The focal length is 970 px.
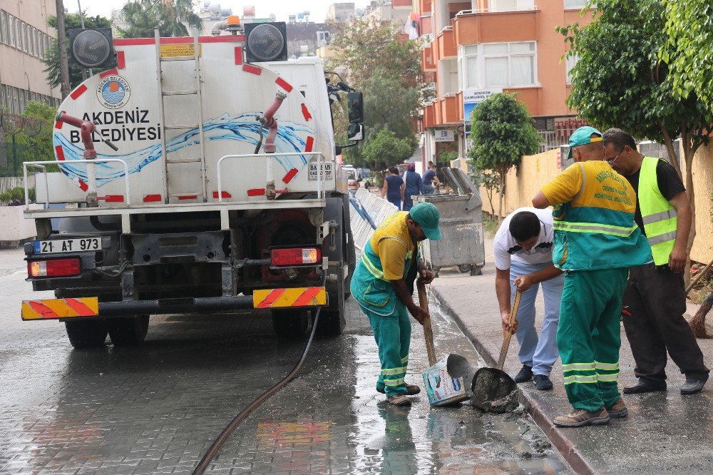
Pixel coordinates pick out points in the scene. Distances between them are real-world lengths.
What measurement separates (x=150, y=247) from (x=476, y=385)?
3.26 meters

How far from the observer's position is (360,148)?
5288 centimetres

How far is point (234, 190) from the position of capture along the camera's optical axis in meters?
8.55

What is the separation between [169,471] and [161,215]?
3.79 m

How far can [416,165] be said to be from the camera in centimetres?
6334

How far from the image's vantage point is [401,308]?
6.86 meters

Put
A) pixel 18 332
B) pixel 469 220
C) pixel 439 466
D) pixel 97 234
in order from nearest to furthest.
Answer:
pixel 439 466 < pixel 97 234 < pixel 18 332 < pixel 469 220

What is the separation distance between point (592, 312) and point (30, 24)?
48.8 meters

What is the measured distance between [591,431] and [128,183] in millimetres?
4717

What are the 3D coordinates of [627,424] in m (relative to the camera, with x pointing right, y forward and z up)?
(1.59, 5.67, -1.10)

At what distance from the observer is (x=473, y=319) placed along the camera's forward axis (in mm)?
10289

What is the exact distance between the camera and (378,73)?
2080 inches

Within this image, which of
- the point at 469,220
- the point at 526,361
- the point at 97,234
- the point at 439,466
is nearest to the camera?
the point at 439,466

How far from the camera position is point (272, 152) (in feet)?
27.9

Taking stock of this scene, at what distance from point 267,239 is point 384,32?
47305 mm

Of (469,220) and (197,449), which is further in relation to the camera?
(469,220)

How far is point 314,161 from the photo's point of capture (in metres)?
8.64

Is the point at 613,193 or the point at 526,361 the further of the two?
the point at 526,361

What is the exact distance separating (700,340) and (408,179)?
13.1m

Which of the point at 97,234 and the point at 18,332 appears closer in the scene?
the point at 97,234

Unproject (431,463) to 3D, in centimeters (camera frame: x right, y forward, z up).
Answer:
(42, 542, -127)

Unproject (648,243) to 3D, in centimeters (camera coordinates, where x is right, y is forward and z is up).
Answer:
(183, 605, -4)

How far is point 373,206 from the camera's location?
848 inches
